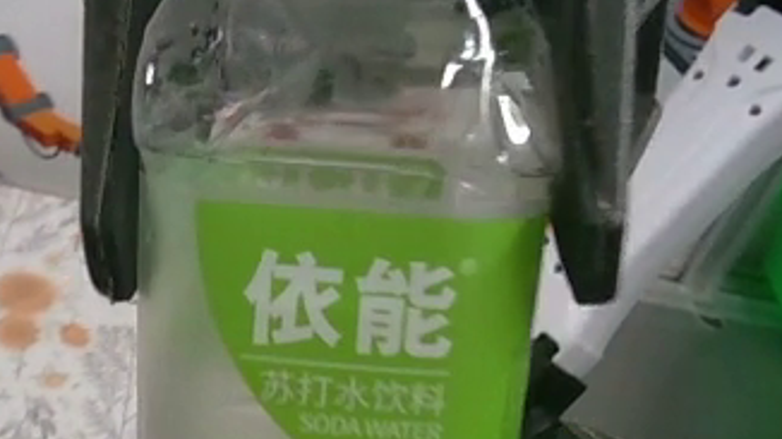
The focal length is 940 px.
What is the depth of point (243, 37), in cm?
11.9
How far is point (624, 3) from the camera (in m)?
0.12
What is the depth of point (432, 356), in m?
0.12
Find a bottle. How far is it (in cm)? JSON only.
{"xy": [344, 116], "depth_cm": 11.4}
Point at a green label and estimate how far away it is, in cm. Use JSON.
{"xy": [370, 325], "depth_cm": 11.9}
